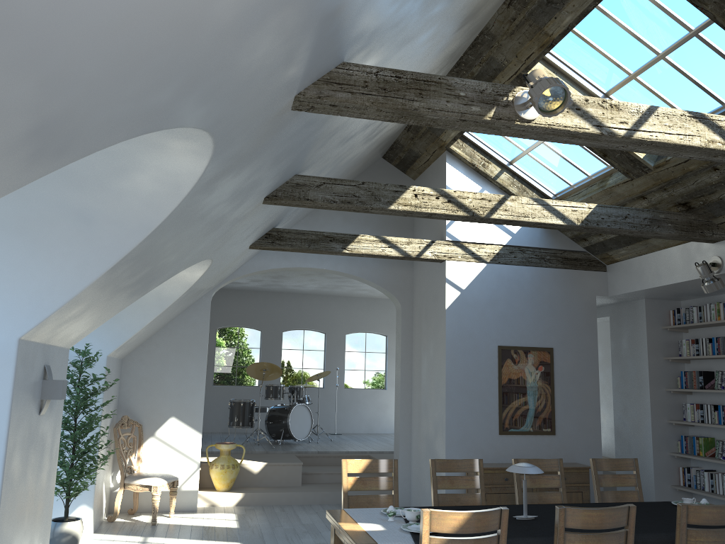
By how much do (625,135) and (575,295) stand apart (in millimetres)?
4485

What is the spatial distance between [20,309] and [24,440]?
0.84 metres

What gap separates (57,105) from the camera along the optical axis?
1757mm

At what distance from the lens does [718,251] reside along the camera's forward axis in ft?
20.8

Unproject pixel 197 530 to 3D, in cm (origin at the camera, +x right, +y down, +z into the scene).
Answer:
(-176, 277, 671)

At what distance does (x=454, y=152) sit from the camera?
7.80 m

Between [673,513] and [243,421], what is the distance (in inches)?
298

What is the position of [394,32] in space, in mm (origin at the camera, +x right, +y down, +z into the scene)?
(182, -1381, 3618)

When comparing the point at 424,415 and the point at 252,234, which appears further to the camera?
the point at 424,415

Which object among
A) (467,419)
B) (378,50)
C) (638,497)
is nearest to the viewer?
(378,50)

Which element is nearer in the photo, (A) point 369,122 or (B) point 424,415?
(A) point 369,122

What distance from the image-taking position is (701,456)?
24.7ft

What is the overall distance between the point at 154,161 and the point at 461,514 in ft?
7.76

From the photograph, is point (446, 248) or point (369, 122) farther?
point (446, 248)

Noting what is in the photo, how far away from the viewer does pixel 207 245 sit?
524 centimetres

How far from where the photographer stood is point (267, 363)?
1060 cm

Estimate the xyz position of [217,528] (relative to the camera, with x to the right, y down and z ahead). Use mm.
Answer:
(-1583, 2797, 6863)

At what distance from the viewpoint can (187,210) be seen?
3.77 metres

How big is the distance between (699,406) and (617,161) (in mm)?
3424

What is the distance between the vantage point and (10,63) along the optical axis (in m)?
1.46

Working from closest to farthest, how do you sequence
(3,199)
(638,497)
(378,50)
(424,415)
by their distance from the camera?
(3,199)
(378,50)
(638,497)
(424,415)

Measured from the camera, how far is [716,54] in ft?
16.2

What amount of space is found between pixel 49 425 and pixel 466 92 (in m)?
3.57
